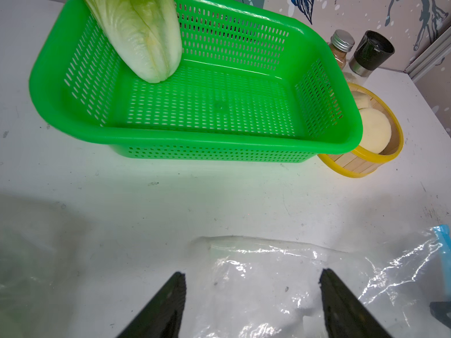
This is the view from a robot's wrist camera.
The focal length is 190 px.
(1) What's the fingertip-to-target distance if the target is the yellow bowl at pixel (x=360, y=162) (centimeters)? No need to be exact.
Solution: 30 centimeters.
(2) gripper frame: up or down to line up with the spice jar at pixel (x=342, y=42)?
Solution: Up.
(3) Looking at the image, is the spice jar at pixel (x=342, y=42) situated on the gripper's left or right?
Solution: Right.
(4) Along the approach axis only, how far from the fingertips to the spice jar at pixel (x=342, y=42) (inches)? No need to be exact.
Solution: 14 inches.
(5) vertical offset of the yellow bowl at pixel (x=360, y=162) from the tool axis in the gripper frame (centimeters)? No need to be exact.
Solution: 5 centimeters down.
